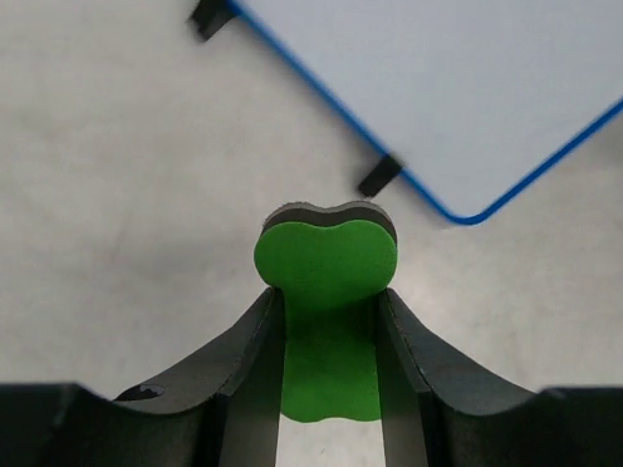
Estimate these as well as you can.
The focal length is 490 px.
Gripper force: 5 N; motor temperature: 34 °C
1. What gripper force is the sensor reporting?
The gripper force is 5 N.
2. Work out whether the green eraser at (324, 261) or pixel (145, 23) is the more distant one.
Pixel (145, 23)
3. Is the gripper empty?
No, it's holding something green.
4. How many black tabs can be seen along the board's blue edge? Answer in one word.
Two
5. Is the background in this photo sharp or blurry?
Somewhat blurry
